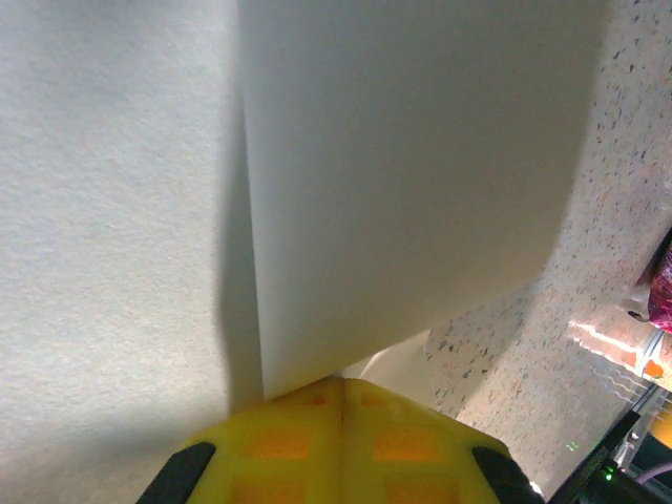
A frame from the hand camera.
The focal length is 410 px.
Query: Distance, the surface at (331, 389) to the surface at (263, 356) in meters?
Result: It's about 0.017 m.
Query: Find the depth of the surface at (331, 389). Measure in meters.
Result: It's about 0.083 m away.
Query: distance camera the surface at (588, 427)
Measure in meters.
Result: Roughly 0.318 m.
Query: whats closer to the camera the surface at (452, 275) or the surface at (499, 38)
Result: The surface at (499, 38) is nearer.
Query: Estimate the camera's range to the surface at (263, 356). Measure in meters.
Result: It's about 0.075 m away.
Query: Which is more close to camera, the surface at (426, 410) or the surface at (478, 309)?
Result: The surface at (426, 410).
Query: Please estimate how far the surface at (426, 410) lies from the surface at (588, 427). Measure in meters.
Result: I'd say 0.322 m.
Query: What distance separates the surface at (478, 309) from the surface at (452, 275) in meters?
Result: That's roughly 0.024 m.
